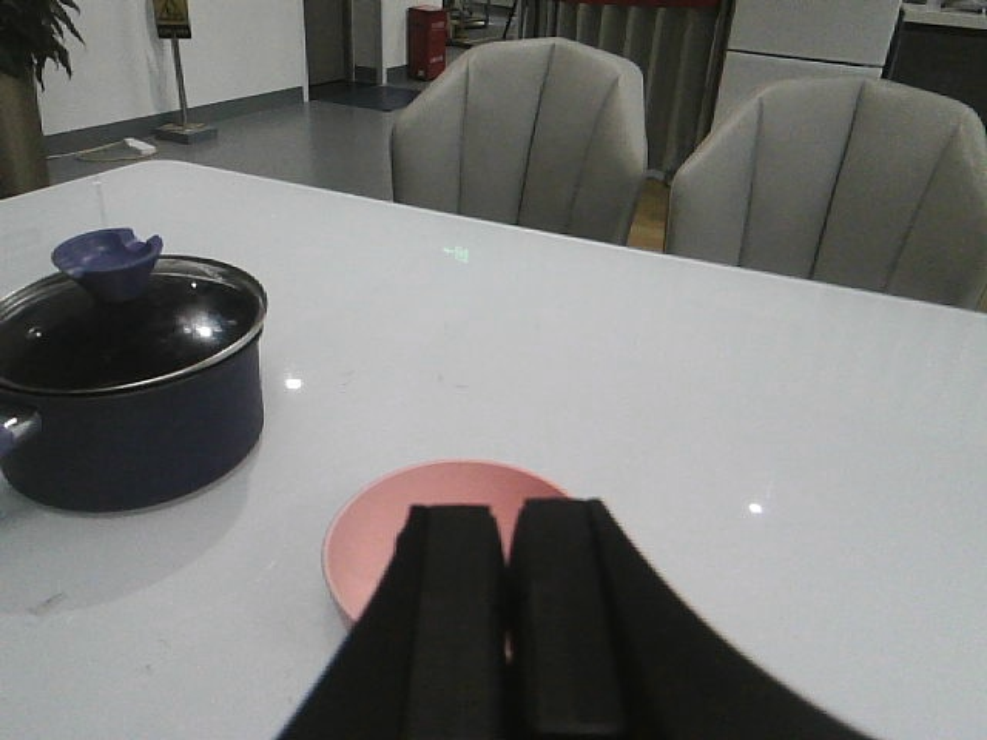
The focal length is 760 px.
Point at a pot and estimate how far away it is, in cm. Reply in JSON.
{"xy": [131, 404], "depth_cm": 42.3}
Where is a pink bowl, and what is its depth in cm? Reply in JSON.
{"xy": [358, 548], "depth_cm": 38.3}
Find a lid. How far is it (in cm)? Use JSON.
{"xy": [70, 339], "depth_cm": 46.8}
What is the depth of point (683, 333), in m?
0.722
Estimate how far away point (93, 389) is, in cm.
41.9
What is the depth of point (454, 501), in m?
0.432
